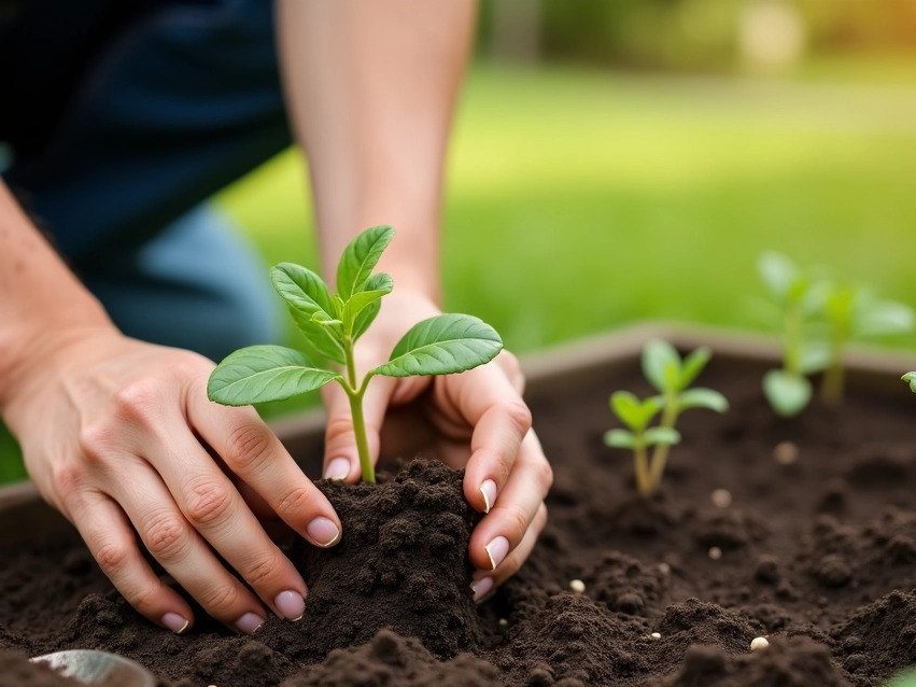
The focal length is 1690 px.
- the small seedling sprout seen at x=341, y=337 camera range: 744 millimeters.
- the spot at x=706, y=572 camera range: 846 millimeters.
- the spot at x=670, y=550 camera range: 871 millimeters.
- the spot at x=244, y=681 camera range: 708 millimeters.
